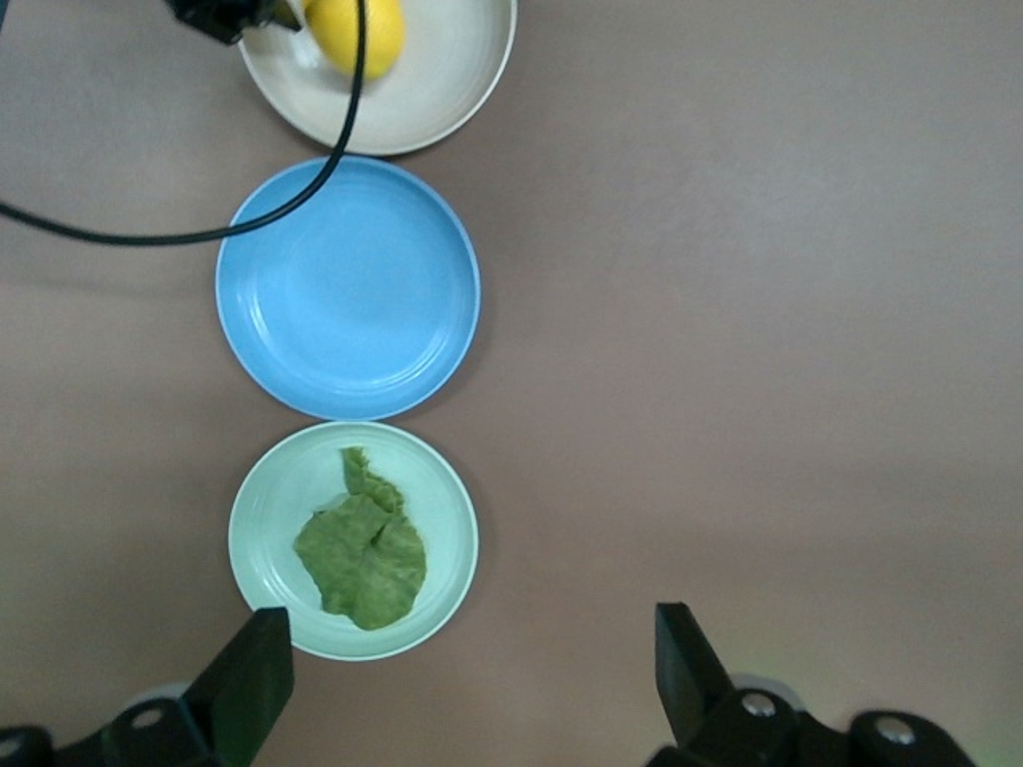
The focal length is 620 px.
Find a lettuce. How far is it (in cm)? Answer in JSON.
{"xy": [363, 553], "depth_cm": 49.6}
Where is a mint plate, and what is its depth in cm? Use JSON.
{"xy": [445, 560], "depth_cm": 50.9}
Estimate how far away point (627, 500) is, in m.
0.515
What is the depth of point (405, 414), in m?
0.499
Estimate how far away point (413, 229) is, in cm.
46.6
